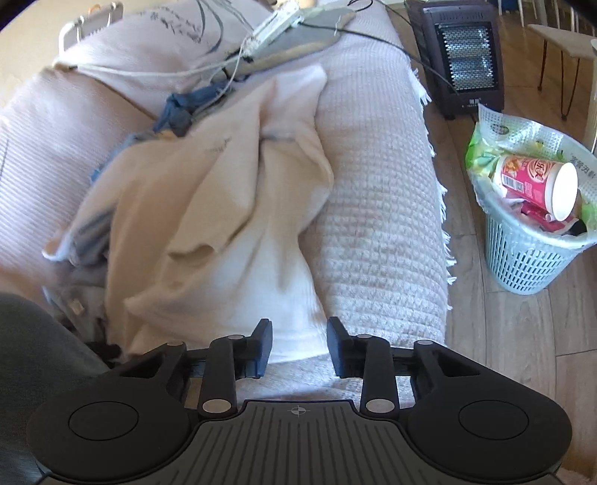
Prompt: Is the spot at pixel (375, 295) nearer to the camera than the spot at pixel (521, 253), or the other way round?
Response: spot at pixel (375, 295)

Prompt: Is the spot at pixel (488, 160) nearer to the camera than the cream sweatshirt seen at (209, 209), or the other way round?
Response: cream sweatshirt seen at (209, 209)

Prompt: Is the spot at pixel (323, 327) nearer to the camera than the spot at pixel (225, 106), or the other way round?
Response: spot at pixel (323, 327)

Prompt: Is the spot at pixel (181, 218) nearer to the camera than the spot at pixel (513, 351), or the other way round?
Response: spot at pixel (181, 218)

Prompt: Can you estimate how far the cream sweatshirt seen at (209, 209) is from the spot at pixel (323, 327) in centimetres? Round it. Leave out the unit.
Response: 17

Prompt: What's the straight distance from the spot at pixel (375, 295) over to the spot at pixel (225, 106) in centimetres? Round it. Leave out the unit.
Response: 49

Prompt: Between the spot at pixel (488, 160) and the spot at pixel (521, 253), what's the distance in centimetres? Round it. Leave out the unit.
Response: 14

